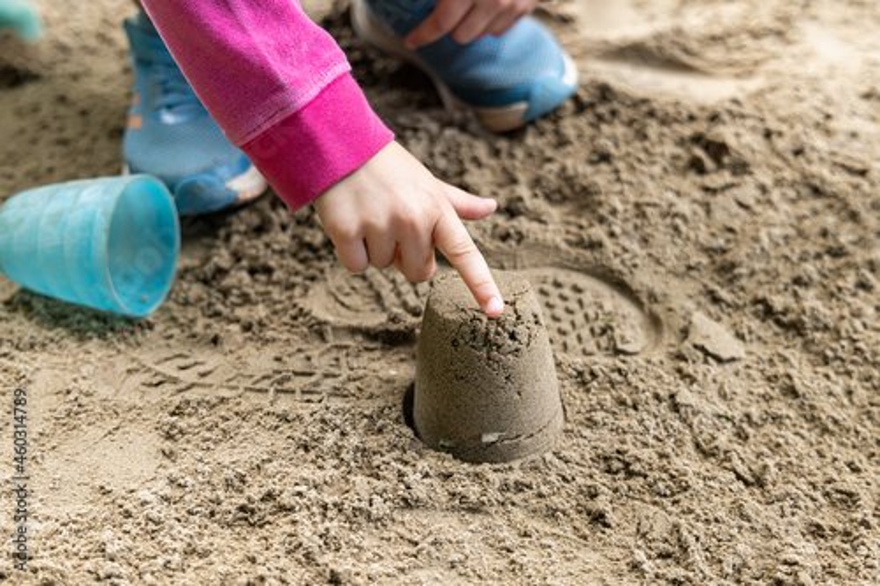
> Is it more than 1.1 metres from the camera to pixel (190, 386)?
no
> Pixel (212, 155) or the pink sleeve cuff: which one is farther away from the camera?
pixel (212, 155)
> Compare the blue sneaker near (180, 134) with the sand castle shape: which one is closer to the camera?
the sand castle shape
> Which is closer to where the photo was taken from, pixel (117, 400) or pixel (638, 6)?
pixel (117, 400)
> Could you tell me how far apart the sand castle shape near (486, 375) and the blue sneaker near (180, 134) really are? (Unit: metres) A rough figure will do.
~0.29 metres
